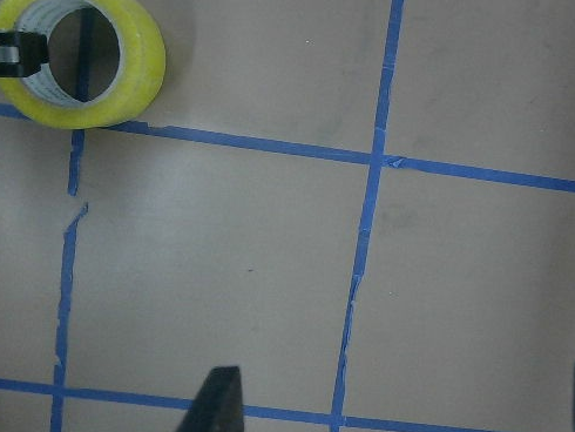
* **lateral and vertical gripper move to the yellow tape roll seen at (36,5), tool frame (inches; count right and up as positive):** [-10, 6]
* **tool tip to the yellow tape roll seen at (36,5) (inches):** 15
